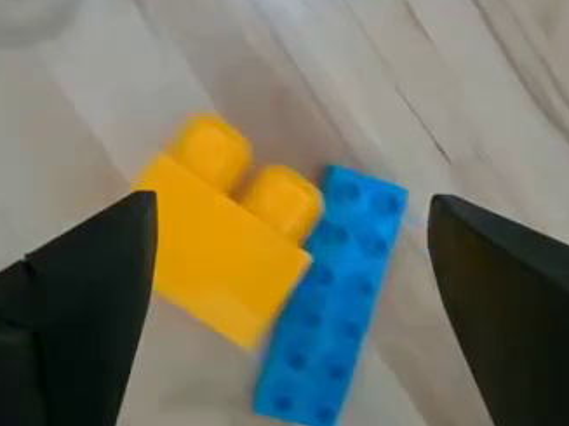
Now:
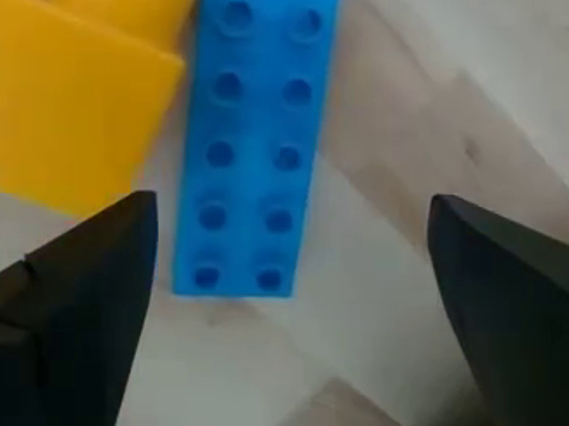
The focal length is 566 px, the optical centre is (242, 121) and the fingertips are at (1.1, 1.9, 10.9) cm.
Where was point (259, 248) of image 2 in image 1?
[322, 389]
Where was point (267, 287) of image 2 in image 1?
[321, 421]
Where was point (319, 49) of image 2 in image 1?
[380, 263]
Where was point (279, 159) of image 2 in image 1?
[345, 329]
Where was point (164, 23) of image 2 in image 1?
[299, 231]
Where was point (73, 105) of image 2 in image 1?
[245, 269]
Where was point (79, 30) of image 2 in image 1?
[257, 226]
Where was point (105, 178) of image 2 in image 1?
[252, 319]
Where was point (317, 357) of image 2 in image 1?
out of view
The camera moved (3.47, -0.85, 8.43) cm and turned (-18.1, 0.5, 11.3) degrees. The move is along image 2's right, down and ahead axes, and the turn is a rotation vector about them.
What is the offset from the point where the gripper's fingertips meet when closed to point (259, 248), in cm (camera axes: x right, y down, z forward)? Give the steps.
Same point in image 1: (322, 389)
Lens distortion: small
Without the rotation = (322, 389) rotated by (18.1, -0.5, -11.3) degrees = (340, 176)
Shift in x = 340 - 259 = 81 px
Pixels from centre = 340 - 242 = 98 px
Depth = (focal length * move right - pixels from centre * move ahead) / shift = (566 * 3.47 - 98 * 8.43) / 81 = (1964.02 - 826.14) / 81 = 1137.88 / 81 = 14.0 cm
Right of the camera = (x - centre x) * depth / focal length = (259 - 242) * 14.0 / 566 = 0.4 cm
Down from the camera = (y - centre y) * depth / focal length = (248 - 121) * 14.0 / 566 = 3.1 cm
Offset = (right, down, depth) - fingertips = (0.4, 3.1, 14.0) - (1.1, 1.9, 10.9) = (-0.7, 1.2, 3.1) cm
Between the fingers? no
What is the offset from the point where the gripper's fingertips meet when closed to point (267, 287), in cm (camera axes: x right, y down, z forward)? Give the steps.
Same point in image 1: (321, 421)
Lens distortion: small
Without the rotation = (321, 421) rotated by (18.1, -0.5, -11.3) degrees = (343, 202)
Shift in y = 202 - 287 = -85 px
Pixels from centre = 202 - 121 = 81 px
Depth = (focal length * move down - pixels from centre * move ahead) / shift = (566 * (-0.85) - 81 * 8.43) / (-85) = (-481.1 - 682.83) / (-85) = -1163.93 / (-85) = 13.7 cm
Right of the camera = (x - centre x) * depth / focal length = (267 - 242) * 13.7 / 566 = 0.6 cm
Down from the camera = (y - centre y) * depth / focal length = (287 - 121) * 13.7 / 566 = 4.0 cm
Offset = (right, down, depth) - fingertips = (0.6, 4.0, 13.7) - (1.1, 1.9, 10.9) = (-0.5, 2.1, 2.8) cm
Between the fingers? no
